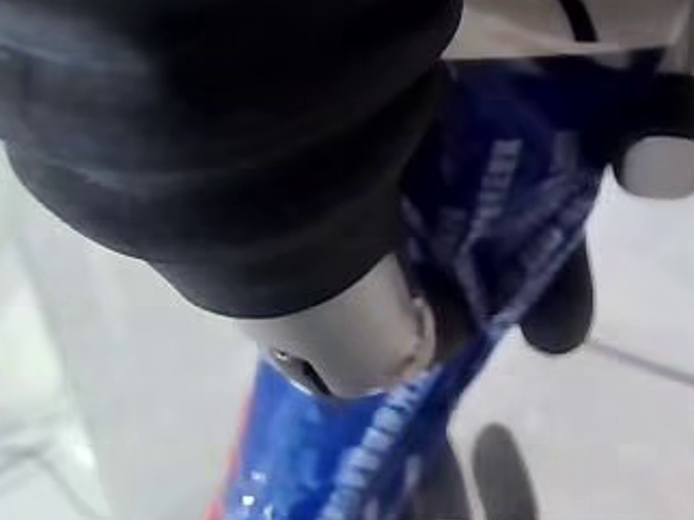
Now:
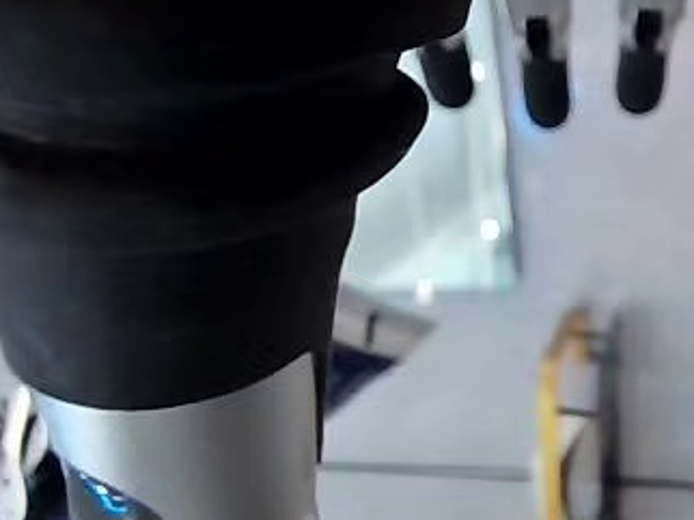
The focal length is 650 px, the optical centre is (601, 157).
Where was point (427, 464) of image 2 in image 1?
[646, 356]
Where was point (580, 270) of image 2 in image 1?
out of view
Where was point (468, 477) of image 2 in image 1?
[686, 381]
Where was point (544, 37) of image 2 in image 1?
moved
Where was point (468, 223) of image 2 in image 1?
out of view
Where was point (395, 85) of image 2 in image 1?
on the gripper
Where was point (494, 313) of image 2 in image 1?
out of view
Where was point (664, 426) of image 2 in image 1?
out of view
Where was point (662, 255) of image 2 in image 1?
out of view
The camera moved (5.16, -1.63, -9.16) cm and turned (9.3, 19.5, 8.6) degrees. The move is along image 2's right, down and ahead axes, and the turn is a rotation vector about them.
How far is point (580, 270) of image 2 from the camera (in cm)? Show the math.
Same point in image 1: out of view, so can't triangulate
Depth ≈ 59.3 cm
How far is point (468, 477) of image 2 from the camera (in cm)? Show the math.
Same point in image 1: (686, 381)
Lens distortion: small
Without the rotation = (686, 381) rotated by (-9.3, -19.5, -8.6) degrees = (505, 510)
Parallax in x = 505 − 468 = 37 px
Pixels from centre = 505 − 601 = -96 px
Depth = (focal length × move right − pixels from centre × move ahead) ÷ parallax = (650 × 5.16 − (-96) × (-9.16)) ÷ 37 = (3354 − 879.36) ÷ 37 = 2474.64 ÷ 37 = 66.9 cm
